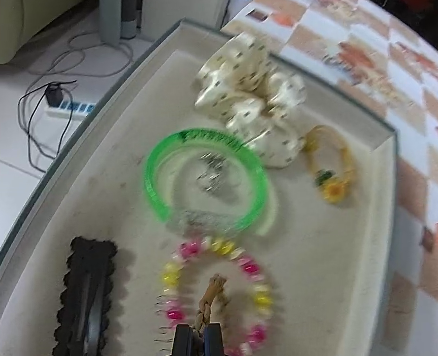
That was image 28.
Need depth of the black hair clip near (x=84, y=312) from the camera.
14.2 cm.
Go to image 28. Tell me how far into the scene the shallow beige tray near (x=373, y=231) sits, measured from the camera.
21.7 cm.
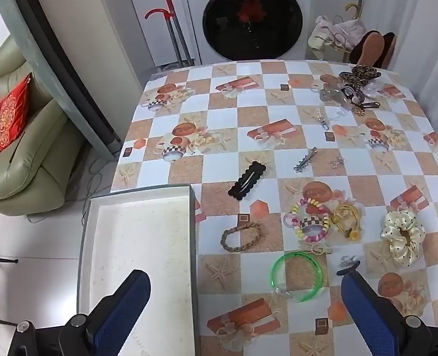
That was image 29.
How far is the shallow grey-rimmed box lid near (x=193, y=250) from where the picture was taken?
32.7 cm.
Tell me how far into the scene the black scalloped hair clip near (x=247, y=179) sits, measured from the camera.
39.1 cm.
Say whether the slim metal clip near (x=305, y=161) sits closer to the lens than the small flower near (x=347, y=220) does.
No.
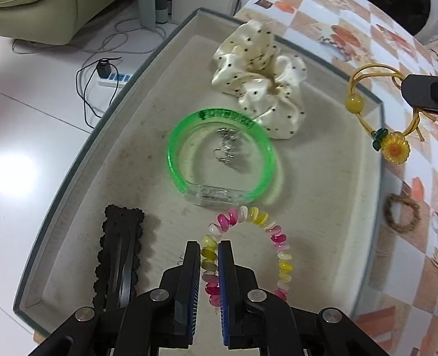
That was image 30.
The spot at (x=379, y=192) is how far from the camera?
16.7 cm.
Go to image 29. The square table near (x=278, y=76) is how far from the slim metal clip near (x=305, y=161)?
27.5 cm.
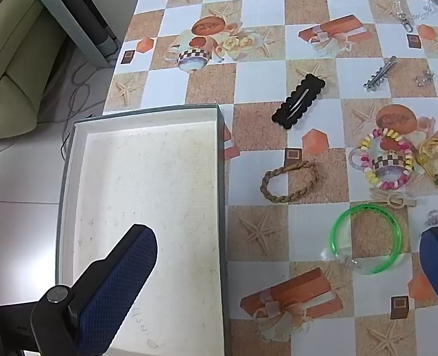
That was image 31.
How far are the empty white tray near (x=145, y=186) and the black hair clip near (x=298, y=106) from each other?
20.9 cm.
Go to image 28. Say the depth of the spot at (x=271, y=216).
20.5 cm.
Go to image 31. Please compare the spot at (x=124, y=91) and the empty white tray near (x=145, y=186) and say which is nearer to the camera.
The empty white tray near (x=145, y=186).
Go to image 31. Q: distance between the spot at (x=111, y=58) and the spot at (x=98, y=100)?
20.1 cm.
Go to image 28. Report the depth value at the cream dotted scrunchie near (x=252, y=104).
21.3 cm.
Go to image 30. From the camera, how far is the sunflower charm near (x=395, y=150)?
10.9 cm.
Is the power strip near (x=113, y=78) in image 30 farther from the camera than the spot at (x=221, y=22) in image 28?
No.
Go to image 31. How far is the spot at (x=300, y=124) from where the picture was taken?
35.7 cm.
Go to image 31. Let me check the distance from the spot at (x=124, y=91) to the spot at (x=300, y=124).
25.6 cm.
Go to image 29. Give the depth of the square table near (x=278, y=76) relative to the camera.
53.6 cm.
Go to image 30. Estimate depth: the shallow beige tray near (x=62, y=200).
12.6 cm.
